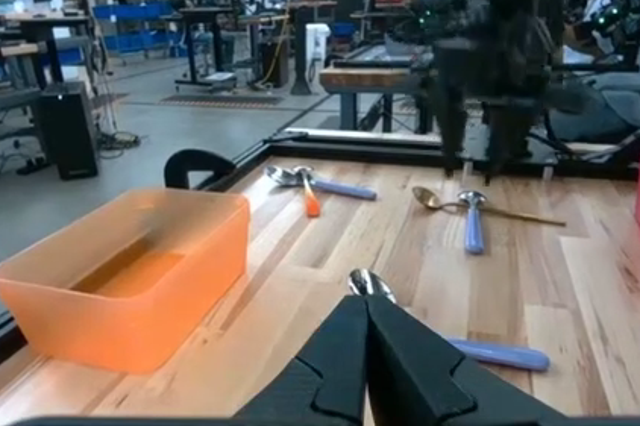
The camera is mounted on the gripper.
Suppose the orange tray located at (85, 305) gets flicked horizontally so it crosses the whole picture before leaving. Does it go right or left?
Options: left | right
right
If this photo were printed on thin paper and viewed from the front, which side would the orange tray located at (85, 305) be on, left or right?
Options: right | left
left
